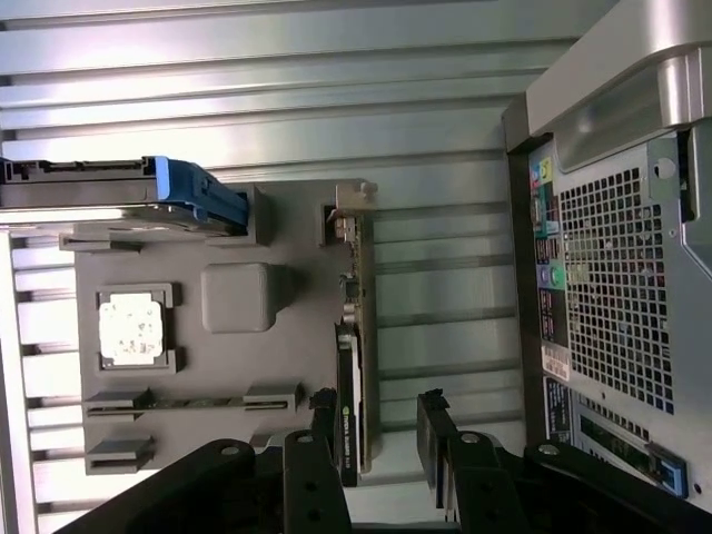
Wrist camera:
Compare the gpu seen at column 347, row 373 with pixel column 122, row 425: which one is closer to the camera?
[A] pixel column 122, row 425 [B] the gpu seen at column 347, row 373
-> [B] the gpu seen at column 347, row 373
What's the camera's distance to pixel column 457, row 210?
[A] 13 inches [B] 27 inches
-> [A] 13 inches
How far away does pixel column 211, row 292 sit from the point where this was shot?
[A] 3 inches [B] 14 inches [C] 7 inches [D] 2 inches
-> [C] 7 inches
Along the viewing direction, how far away is pixel column 425, row 302?
[A] 3 inches [B] 27 inches [C] 6 inches [D] 13 inches
-> [D] 13 inches
